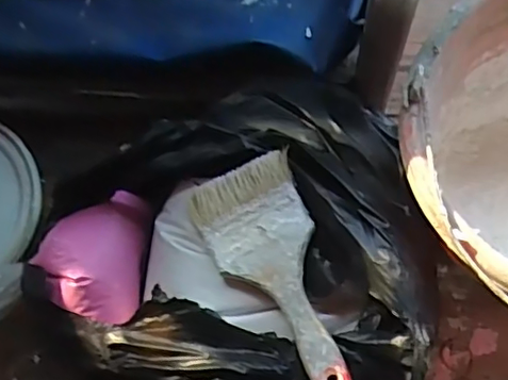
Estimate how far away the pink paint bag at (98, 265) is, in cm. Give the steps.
Edge pixels: (116, 191), (116, 324)
Real span ~ 10.4 cm
Apparent span = 324 - 191 = 133 px
Focal length ~ 630 px
Distance = focal length * real span / apparent span = 630 * 10.4 / 133 = 49.3 cm
